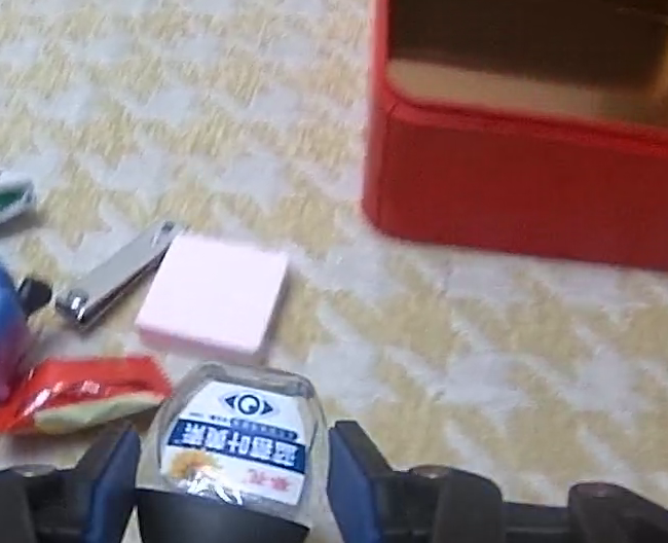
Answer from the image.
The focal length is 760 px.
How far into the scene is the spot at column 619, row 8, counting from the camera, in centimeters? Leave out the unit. 39.0
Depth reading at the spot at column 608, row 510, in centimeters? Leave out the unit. 8.8
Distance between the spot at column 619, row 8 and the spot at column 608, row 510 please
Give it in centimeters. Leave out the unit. 37.1
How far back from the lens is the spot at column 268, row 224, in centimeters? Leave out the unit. 28.6
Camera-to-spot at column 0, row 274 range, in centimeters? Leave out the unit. 21.3
